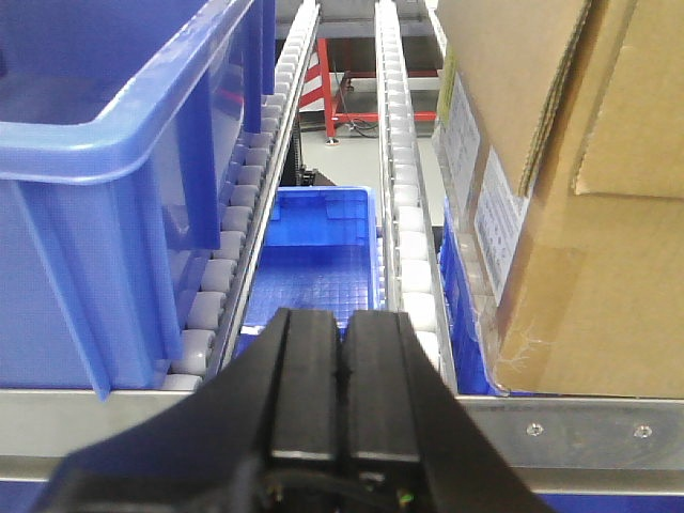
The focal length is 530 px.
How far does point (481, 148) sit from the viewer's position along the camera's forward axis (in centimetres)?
35.6

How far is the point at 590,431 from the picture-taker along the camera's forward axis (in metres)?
0.31

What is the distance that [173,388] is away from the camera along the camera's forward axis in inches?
12.19

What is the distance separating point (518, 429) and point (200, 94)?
27.4 centimetres

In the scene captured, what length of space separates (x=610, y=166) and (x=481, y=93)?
0.470ft

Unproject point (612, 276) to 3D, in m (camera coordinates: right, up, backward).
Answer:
(0.133, -0.021, -0.251)

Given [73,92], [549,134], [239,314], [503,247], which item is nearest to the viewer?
[549,134]

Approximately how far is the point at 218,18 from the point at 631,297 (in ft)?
0.88

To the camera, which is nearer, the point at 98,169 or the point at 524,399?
the point at 98,169

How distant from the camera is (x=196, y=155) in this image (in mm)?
338

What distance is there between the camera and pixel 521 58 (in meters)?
0.26

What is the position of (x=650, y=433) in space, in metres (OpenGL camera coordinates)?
(0.186, -0.118, -0.309)

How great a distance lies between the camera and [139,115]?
0.20 m

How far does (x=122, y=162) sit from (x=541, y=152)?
177mm

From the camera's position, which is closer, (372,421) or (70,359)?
(372,421)

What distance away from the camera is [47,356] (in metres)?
0.28

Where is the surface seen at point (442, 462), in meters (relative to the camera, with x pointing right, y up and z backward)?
(0.014, -0.030, -0.068)

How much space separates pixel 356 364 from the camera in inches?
3.67

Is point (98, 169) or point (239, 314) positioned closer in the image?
point (98, 169)

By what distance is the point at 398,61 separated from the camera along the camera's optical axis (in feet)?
2.63

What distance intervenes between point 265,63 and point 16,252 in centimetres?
40.3

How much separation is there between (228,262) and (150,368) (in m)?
0.14

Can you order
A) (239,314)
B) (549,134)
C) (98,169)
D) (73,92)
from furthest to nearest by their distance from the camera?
(73,92), (239,314), (549,134), (98,169)
